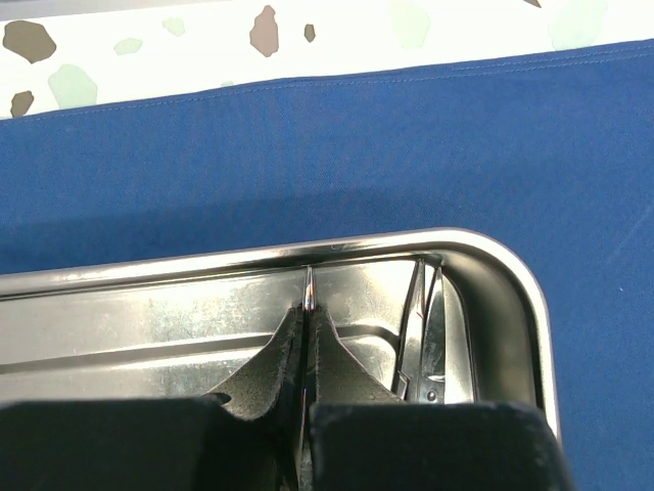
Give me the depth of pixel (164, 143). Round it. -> Roughly 15 cm from the viewpoint.
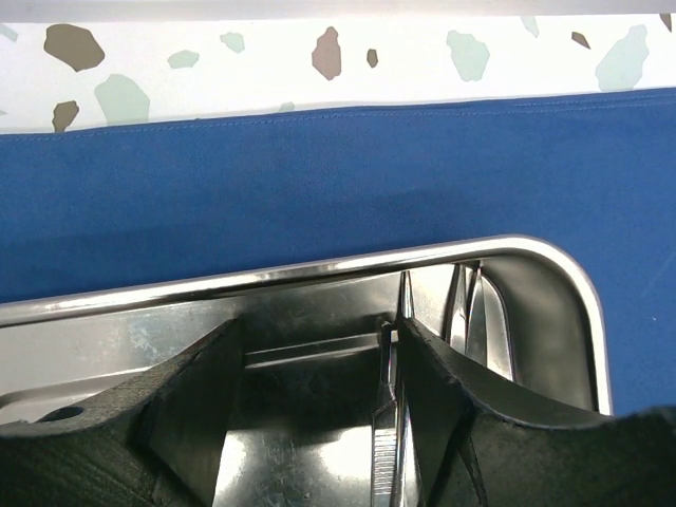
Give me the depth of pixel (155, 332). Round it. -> Roughly 15 cm from the viewpoint.
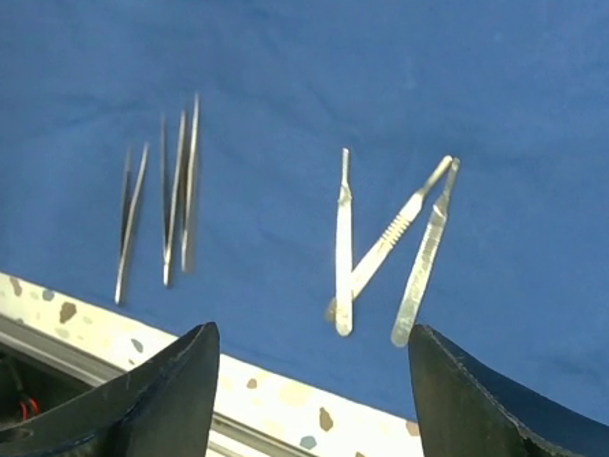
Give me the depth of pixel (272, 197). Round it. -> Roughly 37 cm from the viewpoint.
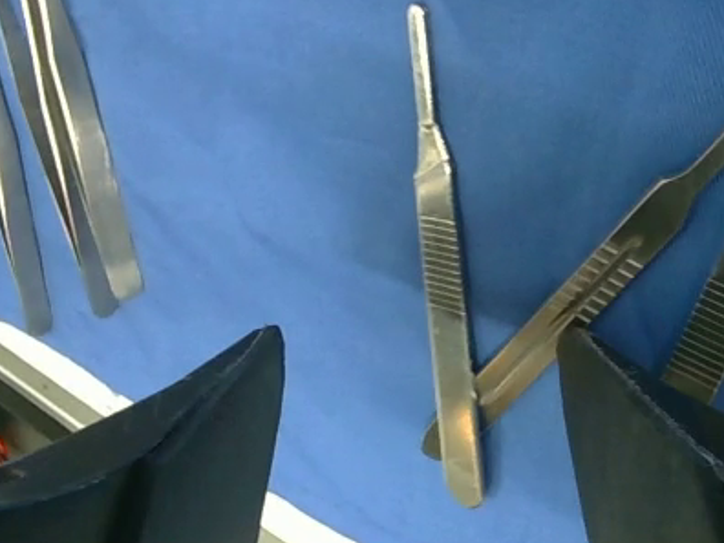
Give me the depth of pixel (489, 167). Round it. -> Roughly 14 cm from the viewpoint.
